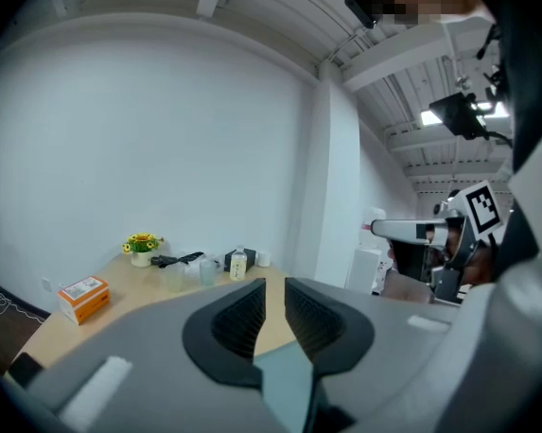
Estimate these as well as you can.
(1) what is distance of the spot at pixel (163, 218) to the camera
(in mm) Answer in JSON.
Solution: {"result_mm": 736}
(2) Need depth of the spot at pixel (155, 264) from the camera. (in mm) Answer in JSON.
Solution: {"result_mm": 613}
(3) Which one is deeper in the image, the spot at pixel (337, 89) or the spot at pixel (284, 331)? Answer in JSON.
Solution: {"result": "spot at pixel (337, 89)"}
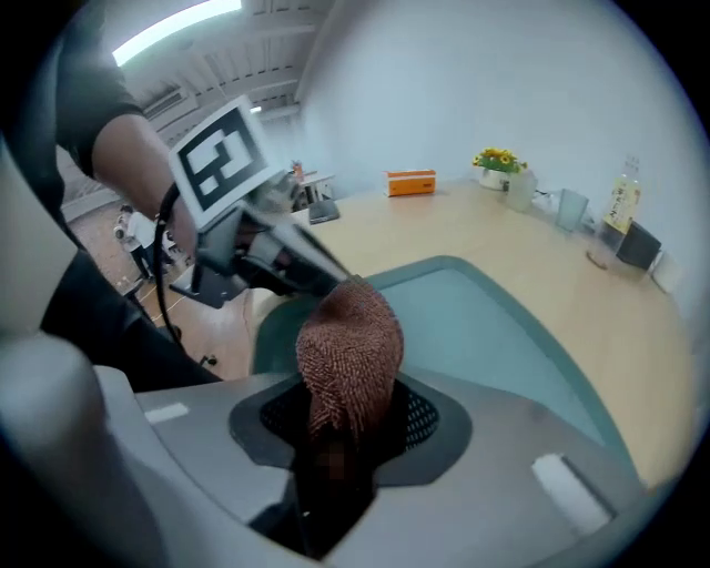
(4) what is distance of the spot at pixel (475, 313) to the camera
(in mm) Answer in JSON.
Solution: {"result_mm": 142}
(5) Need depth of the spot at pixel (316, 414) from the camera. (in mm) Answer in JSON.
Solution: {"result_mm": 70}
(6) Which one is deeper in the image, the spot at pixel (348, 392) or the spot at pixel (419, 295)? Answer in JSON.
Solution: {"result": "spot at pixel (419, 295)"}
